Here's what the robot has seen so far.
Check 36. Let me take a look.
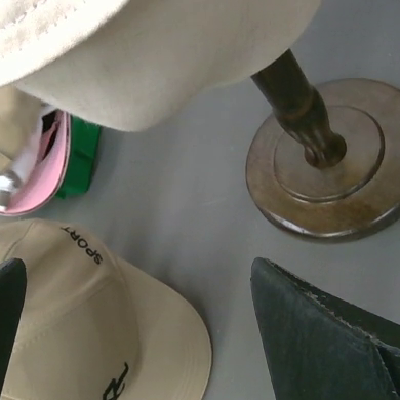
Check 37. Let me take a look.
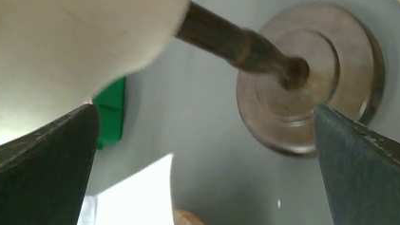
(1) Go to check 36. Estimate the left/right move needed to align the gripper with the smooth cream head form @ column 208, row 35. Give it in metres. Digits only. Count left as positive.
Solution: -0.025
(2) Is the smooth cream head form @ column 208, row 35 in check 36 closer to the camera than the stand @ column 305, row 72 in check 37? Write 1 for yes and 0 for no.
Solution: 1
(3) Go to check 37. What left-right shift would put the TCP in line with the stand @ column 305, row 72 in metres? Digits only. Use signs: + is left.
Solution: -0.088
